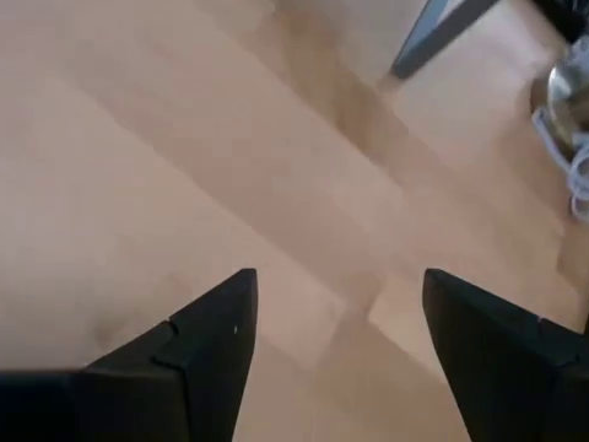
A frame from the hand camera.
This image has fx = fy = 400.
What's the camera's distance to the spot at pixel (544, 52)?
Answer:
approx. 394 mm
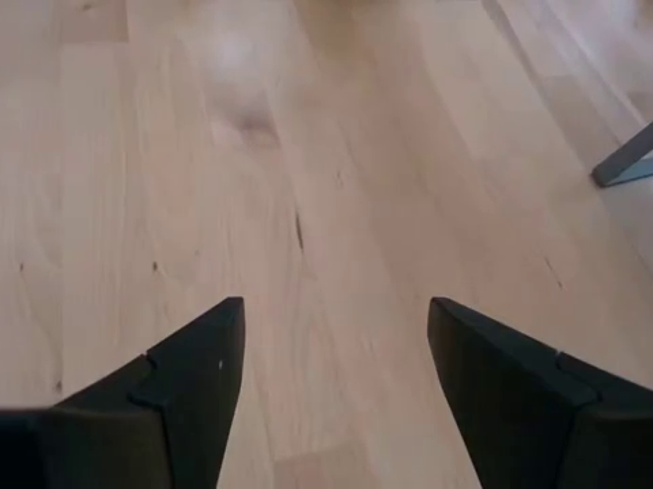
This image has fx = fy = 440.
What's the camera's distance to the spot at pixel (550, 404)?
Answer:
approx. 66 mm
